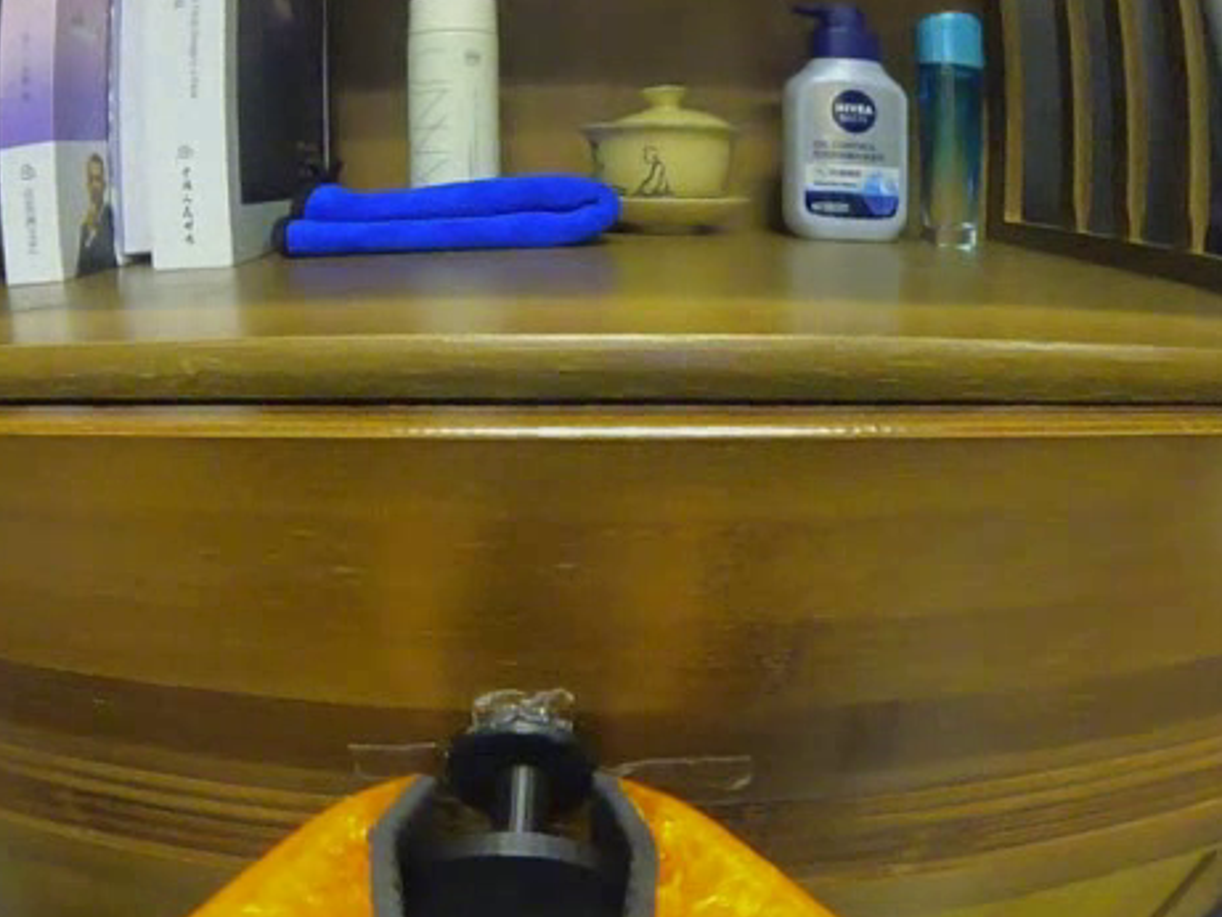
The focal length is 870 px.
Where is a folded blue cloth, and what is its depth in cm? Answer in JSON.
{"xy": [451, 215], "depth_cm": 32.7}
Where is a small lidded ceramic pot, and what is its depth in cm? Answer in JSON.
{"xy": [664, 152], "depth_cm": 37.0}
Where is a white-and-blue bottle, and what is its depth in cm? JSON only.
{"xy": [844, 139], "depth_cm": 36.5}
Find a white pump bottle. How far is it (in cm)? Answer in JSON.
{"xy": [451, 59], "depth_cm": 35.0}
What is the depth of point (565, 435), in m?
0.14
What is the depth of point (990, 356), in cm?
13.8
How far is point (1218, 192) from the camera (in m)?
0.25
